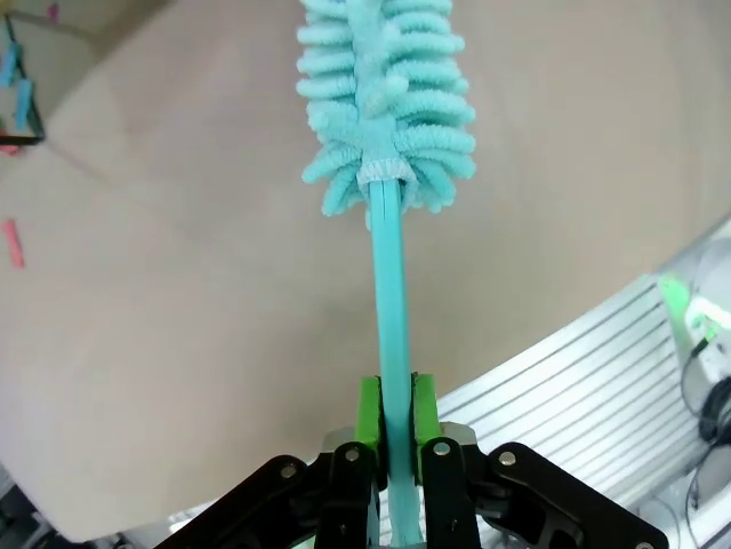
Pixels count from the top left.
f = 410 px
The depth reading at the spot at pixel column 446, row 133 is 0.12 m.
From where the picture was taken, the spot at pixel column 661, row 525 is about 0.49 m away.
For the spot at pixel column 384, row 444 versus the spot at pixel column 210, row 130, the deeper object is the spot at pixel column 210, row 130.
